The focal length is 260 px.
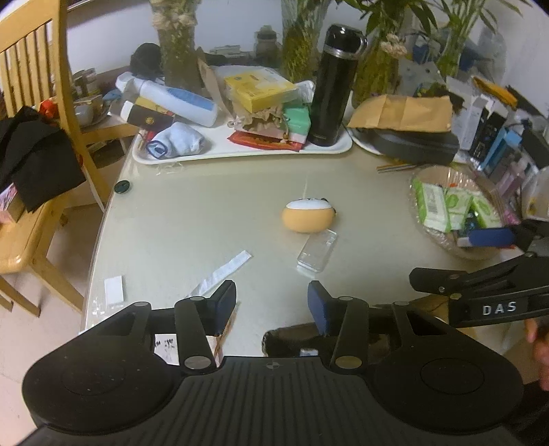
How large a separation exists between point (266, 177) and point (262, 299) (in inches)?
8.27

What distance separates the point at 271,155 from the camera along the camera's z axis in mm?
453

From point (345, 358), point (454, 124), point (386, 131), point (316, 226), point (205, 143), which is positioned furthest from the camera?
point (454, 124)

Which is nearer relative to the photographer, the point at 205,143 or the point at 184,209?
the point at 184,209

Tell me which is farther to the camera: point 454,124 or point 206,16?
point 206,16

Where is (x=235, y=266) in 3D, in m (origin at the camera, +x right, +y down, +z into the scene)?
(-0.047, 0.048, 0.317)

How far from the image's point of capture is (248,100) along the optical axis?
0.38m

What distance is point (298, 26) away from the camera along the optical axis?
0.38 metres

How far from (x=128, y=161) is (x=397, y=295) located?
514mm

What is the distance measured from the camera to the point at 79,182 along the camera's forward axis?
474 mm

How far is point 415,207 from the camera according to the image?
1.283 feet

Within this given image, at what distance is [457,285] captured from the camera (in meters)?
0.13

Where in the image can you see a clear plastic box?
(316, 251)

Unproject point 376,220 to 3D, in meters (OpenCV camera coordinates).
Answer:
(0.166, -0.013, 0.384)

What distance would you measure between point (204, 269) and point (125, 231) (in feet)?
0.47

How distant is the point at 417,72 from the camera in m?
0.53

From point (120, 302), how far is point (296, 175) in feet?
1.10

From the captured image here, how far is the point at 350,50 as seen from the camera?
0.32m
